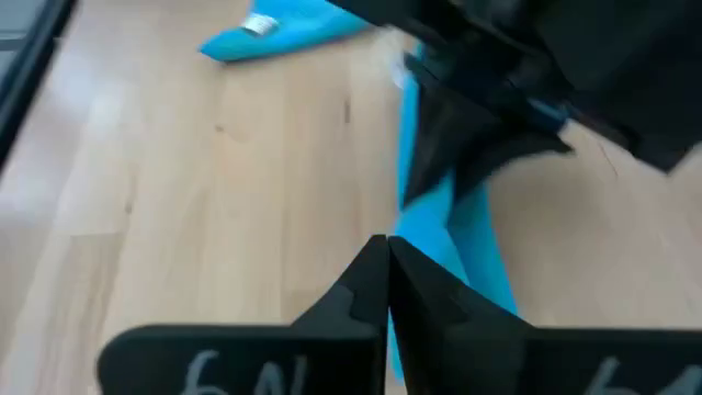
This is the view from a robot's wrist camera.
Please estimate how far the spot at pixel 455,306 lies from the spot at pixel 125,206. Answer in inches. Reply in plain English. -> Around 9.0 inches, point to point.
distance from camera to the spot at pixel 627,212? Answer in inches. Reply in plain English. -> The depth is 8.4 inches.
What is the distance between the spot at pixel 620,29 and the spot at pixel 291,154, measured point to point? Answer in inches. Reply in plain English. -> roughly 7.2 inches
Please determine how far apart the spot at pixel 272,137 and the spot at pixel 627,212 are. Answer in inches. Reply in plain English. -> 9.1 inches or so.
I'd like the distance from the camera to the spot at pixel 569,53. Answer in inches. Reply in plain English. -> It's about 4.4 inches away.
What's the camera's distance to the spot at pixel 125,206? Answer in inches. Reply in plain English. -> That's 8.8 inches.
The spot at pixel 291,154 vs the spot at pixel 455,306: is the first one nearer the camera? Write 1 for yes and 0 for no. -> 0
